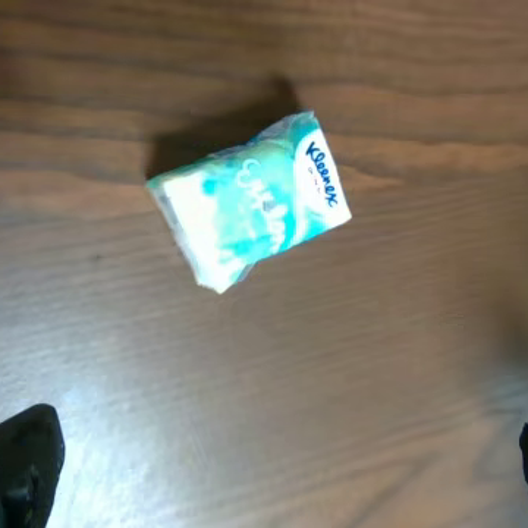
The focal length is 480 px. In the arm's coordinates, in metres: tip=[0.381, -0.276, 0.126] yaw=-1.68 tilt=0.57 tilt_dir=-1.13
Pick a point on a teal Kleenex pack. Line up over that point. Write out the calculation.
Teal Kleenex pack: pixel (253, 200)
Spot straight below the gripper: (141, 297)
Offset right in the image ≈ 0.036 m
Offset up in the image ≈ 0.042 m
Image right, in the arm's axes = (cos(yaw), sin(yaw)) = (cos(-1.68), sin(-1.68)) = (-0.109, -0.994)
Image up, in the arm's axes = (-sin(yaw), cos(yaw)) = (0.994, -0.109)
Move = offset right · image right + offset up · image up = 0.036 · (-0.109, -0.994) + 0.042 · (0.994, -0.109) = (0.038, -0.040) m
New position = tip + move = (0.381, -0.276) + (0.038, -0.040) = (0.419, -0.316) m
Length of the move = √(0.038² + (-0.040)²) = 0.055 m
Lined up to begin with (within 0.02 m)? 0.055 ≥ 0.02, so no
